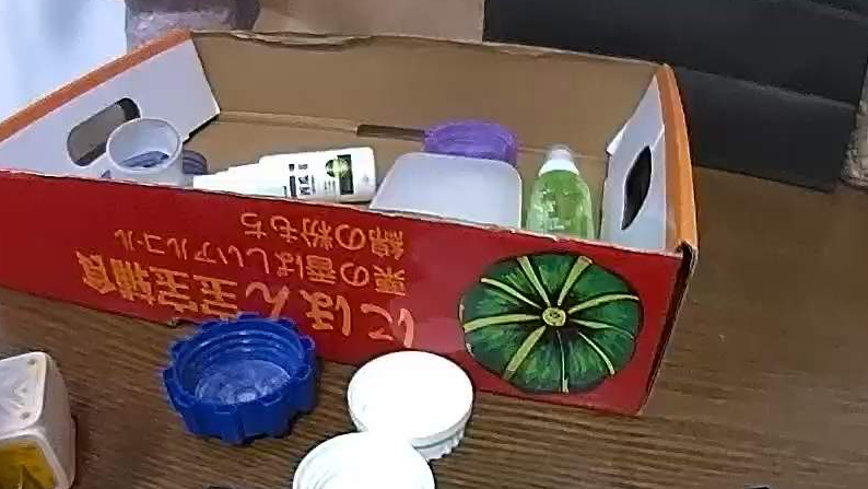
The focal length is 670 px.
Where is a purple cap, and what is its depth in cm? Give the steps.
Location: (496, 135)
Edges: (427, 133), (517, 145)
Span in pixels = √((517 − 427)² + (145 − 133)²) = 91 px
Physical span ≈ 5.2 cm
Distance = focal length × physical span ÷ span in pixels = 670 × 5.2 ÷ 91 = 38.3 cm
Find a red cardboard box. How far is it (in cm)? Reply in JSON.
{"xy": [569, 322], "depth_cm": 21.2}
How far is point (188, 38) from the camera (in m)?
0.402
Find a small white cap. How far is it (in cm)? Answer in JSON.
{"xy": [411, 396], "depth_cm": 21.5}
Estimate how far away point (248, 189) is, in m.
0.322
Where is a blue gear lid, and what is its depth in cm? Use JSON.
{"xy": [241, 382], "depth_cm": 22.9}
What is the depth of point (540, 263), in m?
0.200
